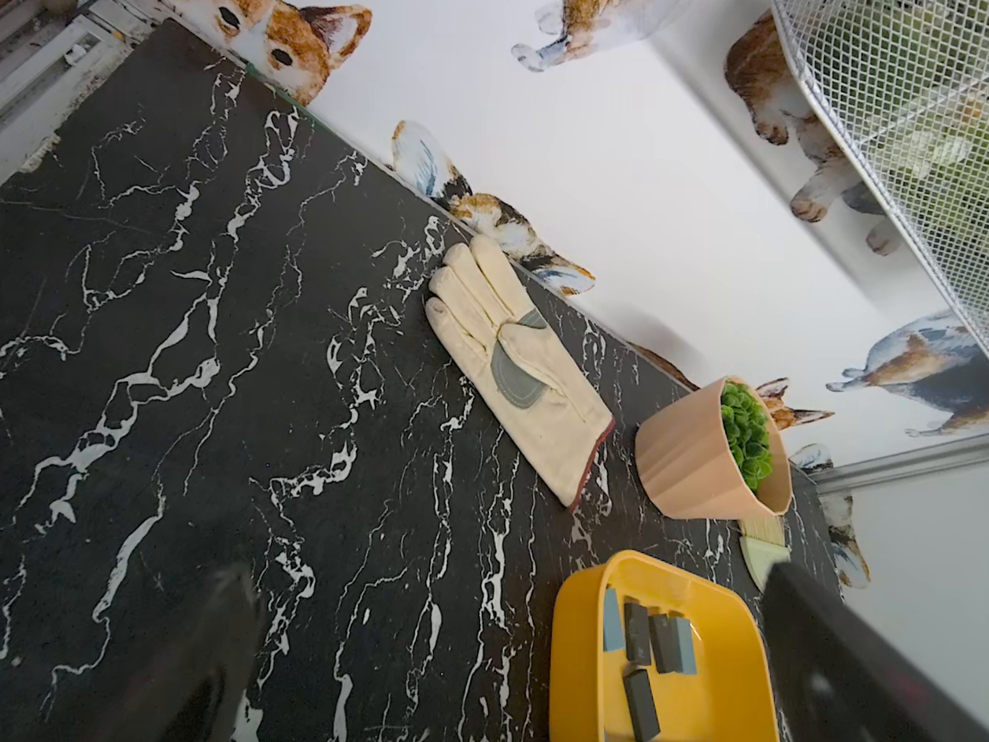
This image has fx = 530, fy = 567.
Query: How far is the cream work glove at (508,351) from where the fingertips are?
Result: About 41.5 cm.
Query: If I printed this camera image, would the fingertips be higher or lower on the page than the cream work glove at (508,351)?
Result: Lower.
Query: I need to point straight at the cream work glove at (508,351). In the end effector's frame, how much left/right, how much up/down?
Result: 0.7 cm left and 18.9 cm down.
